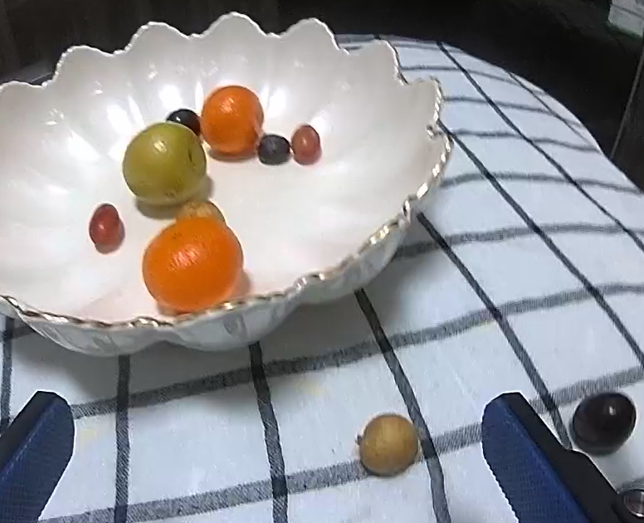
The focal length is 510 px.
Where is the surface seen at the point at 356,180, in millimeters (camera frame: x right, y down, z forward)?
(21, -48, 300)

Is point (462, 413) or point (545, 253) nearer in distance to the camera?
point (462, 413)

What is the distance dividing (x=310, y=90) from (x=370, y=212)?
121 millimetres

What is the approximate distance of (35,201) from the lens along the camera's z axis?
28.1 centimetres

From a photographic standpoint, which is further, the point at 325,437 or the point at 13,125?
the point at 13,125

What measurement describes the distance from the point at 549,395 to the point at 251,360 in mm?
137

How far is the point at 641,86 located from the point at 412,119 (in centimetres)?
37.7

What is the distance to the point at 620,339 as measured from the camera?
0.226 m

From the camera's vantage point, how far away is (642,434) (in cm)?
18.9

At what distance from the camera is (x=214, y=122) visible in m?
0.304

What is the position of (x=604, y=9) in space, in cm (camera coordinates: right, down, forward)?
(31.5, -26.9, 44.5)

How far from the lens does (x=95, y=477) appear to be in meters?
0.180

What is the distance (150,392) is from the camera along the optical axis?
0.212m

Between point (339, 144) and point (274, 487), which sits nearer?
point (274, 487)

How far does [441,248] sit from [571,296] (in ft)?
0.253

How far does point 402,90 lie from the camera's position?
290mm

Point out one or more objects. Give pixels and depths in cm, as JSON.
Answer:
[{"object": "green fruit", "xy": [165, 162], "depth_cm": 26.3}, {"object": "bowl", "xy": [18, 151], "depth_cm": 28.3}, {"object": "tan fruit", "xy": [389, 445], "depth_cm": 17.8}]

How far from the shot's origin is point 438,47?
46.7cm
